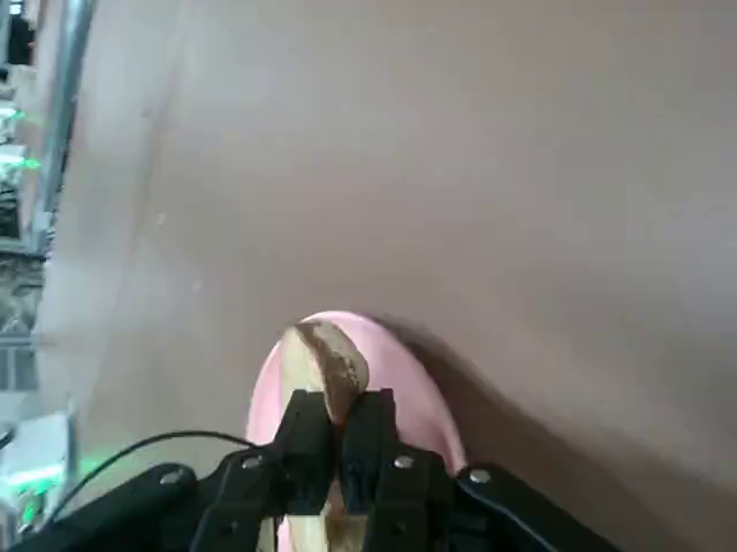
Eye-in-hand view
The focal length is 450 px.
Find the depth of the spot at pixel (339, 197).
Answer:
Close to 12.9 in.
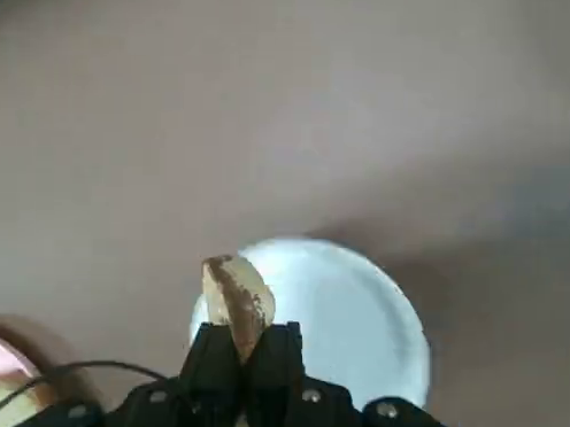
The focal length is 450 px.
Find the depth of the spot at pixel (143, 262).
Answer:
Close to 15.3 in.
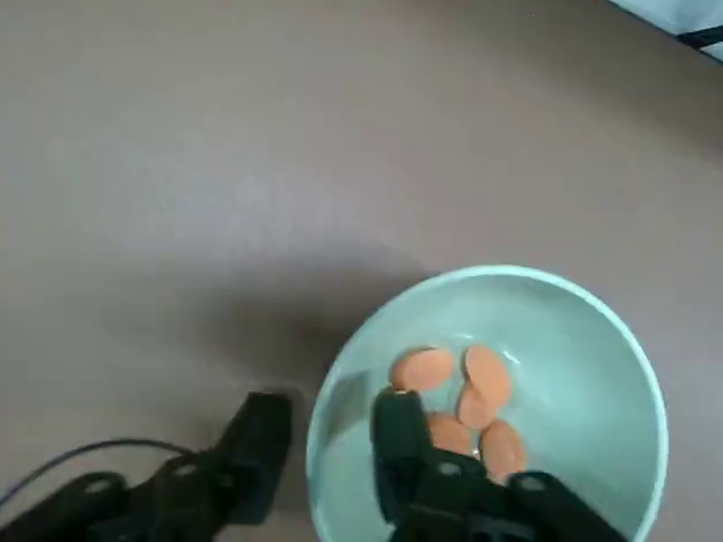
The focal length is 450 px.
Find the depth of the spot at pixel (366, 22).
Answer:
Close to 7.4 in.
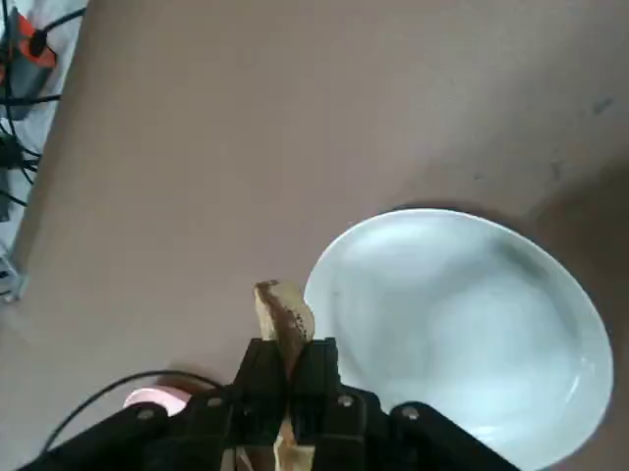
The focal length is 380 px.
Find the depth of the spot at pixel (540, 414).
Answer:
Close to 8.8 in.
